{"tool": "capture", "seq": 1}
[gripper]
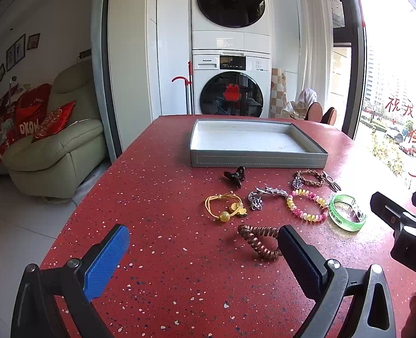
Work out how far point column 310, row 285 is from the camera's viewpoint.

0.062 metres

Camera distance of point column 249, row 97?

1.284 metres

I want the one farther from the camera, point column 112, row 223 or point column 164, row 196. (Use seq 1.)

point column 164, row 196

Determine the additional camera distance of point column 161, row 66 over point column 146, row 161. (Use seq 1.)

0.807 metres

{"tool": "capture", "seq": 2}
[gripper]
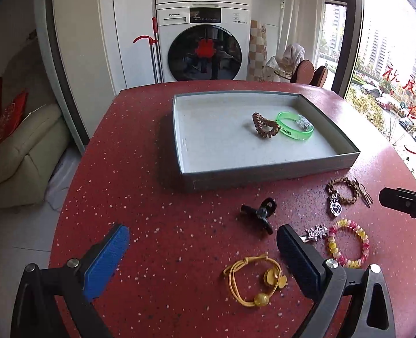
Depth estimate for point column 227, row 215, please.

0.189 metres

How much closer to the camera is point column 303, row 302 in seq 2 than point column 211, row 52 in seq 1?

0.990 metres

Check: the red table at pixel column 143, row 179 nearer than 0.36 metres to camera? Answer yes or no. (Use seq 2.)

yes

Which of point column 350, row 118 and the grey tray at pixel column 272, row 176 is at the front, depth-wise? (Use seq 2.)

the grey tray at pixel column 272, row 176

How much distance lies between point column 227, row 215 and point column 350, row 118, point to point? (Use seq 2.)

0.478 metres

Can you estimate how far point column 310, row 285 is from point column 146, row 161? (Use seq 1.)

0.358 metres

